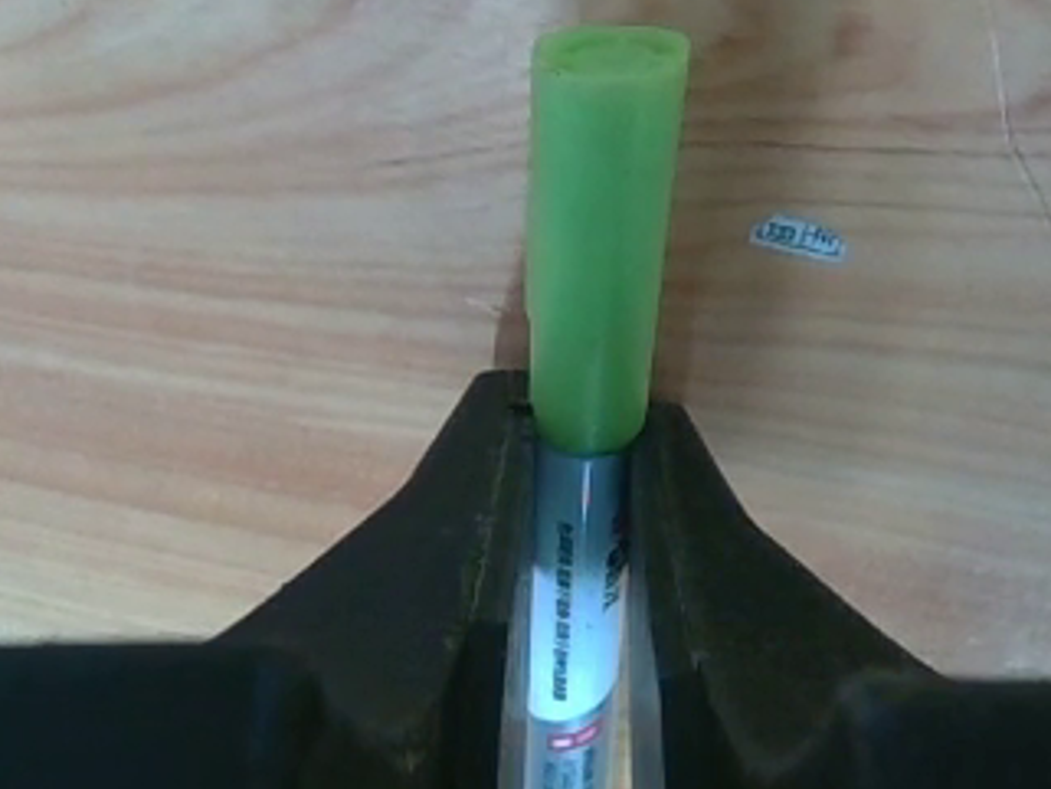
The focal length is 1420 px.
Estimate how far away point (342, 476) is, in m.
0.165
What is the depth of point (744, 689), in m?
0.073
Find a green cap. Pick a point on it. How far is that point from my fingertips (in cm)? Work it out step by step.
Where the fingertips would meet: pixel (584, 419), depth ≈ 14.9 cm
Green cap: pixel (610, 73), depth ≈ 10.5 cm
Ahead = object depth − fingertip depth = 10.5 − 14.9 = -4.4 cm
Right of the fingertips ≈ 0.2 cm
Down from the fingertips ≈ -3.1 cm
Distance = √(ahead² + right² + down²) = √((-4.4)² + 0.2² + (-3.1)²) = 5.4 cm
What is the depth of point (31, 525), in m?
0.181
